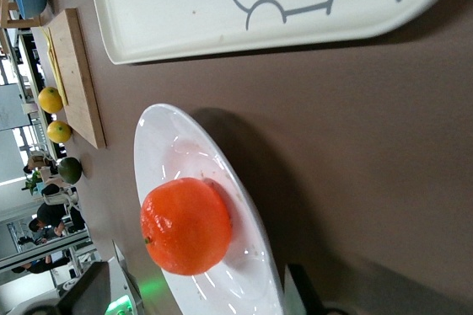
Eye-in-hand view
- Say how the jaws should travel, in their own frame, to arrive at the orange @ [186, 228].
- 12 mm to the left, 3 mm up and 58 mm forward
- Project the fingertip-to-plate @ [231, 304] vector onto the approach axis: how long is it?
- 99 mm
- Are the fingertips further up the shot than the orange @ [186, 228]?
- no
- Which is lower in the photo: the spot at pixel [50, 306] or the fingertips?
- the spot at pixel [50, 306]
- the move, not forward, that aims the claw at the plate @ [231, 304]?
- 20 mm to the right and 78 mm down
